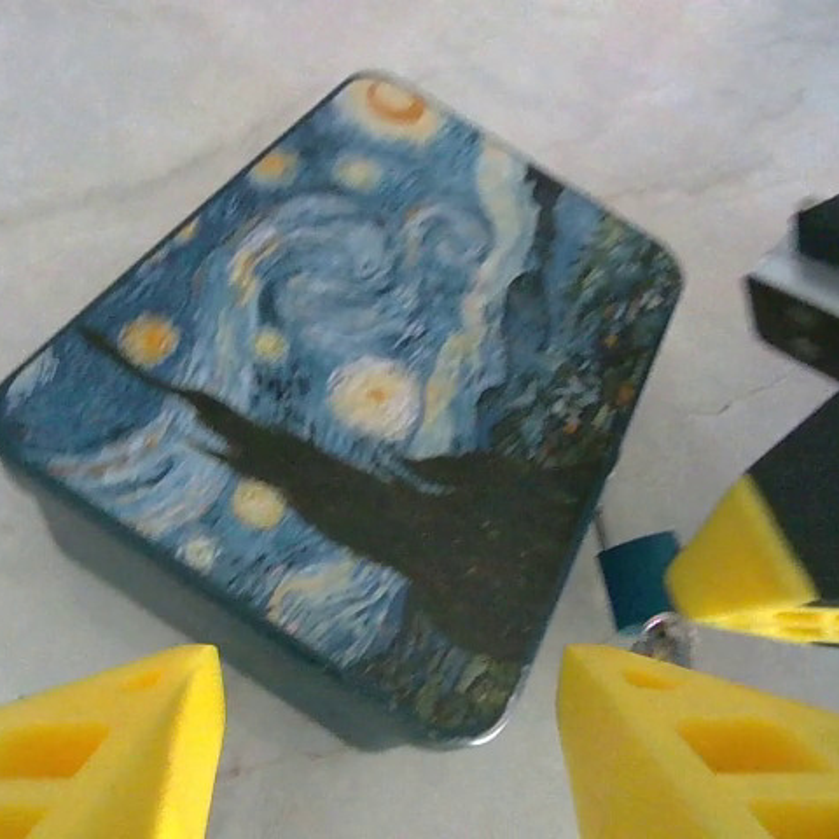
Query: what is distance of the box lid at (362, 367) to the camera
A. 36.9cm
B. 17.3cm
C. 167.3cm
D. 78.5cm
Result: B. 17.3cm
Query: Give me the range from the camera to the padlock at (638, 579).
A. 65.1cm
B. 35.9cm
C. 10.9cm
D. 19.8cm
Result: D. 19.8cm
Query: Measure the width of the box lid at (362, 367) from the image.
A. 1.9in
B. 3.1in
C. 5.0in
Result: C. 5.0in
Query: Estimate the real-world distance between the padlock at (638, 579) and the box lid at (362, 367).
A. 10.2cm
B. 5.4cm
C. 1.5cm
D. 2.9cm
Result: A. 10.2cm
